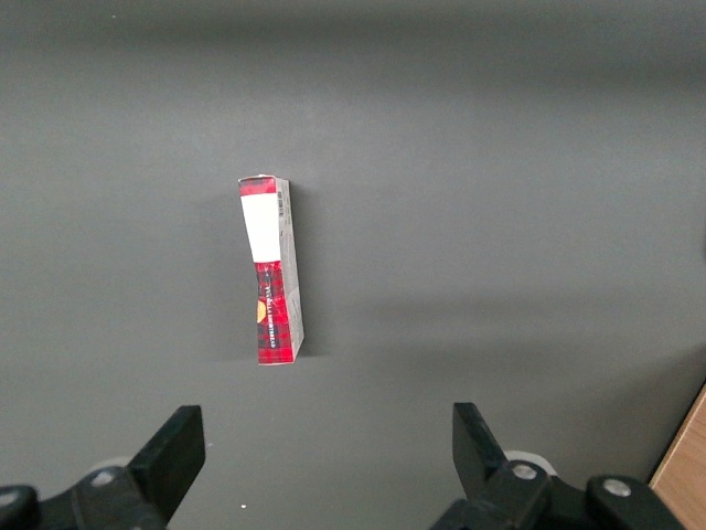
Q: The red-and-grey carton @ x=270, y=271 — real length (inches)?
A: 8.5 in
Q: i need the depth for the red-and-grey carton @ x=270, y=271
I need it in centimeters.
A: 46.5 cm
